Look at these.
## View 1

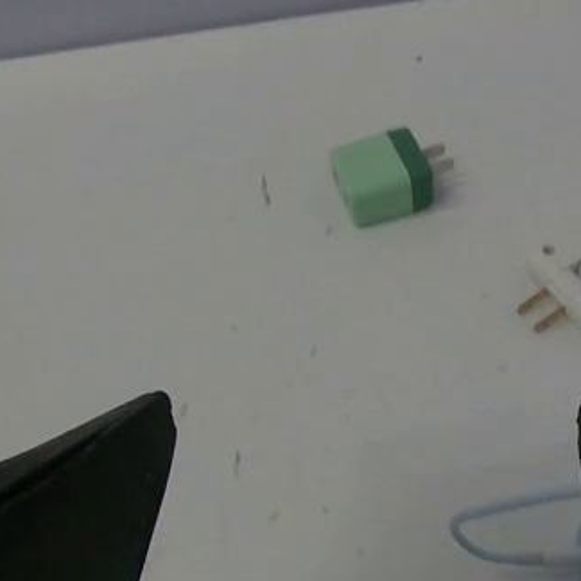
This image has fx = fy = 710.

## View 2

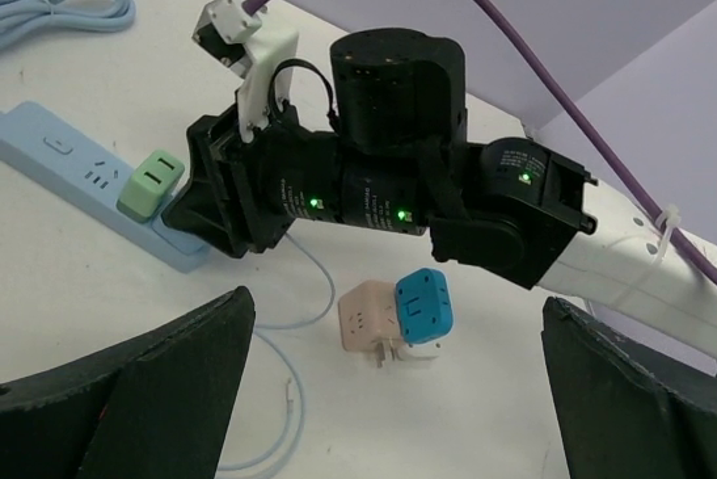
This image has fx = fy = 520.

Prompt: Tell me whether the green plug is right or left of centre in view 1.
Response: right

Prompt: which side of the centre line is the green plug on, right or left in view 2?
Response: left

